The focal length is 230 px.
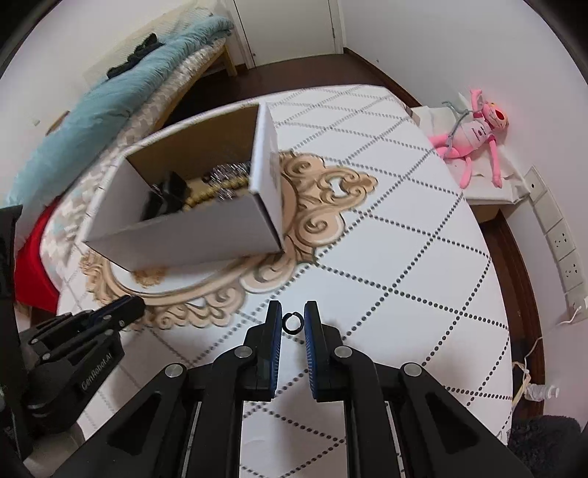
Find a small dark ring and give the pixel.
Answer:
(293, 323)

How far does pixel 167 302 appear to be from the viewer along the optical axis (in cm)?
17.5

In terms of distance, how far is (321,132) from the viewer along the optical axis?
9.40 inches

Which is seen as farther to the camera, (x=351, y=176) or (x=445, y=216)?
(x=351, y=176)

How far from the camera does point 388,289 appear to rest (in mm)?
149

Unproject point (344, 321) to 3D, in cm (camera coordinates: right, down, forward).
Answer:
(3.5, 4.8, 14.5)

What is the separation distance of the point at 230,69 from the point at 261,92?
2.342 ft

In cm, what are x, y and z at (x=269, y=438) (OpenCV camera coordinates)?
(-1.6, 12.9, 11.5)

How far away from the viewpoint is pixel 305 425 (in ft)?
0.38

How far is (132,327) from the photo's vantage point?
16.9cm

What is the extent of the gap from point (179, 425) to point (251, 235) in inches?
4.95

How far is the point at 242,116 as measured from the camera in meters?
0.18

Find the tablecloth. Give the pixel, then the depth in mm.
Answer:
(404, 239), 164 mm

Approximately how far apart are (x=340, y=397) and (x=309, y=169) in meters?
0.20

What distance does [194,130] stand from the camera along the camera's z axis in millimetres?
185

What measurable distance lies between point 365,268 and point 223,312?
0.11 metres

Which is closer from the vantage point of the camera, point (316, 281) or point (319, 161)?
point (316, 281)

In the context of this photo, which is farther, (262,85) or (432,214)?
(262,85)

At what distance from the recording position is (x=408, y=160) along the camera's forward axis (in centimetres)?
20.0
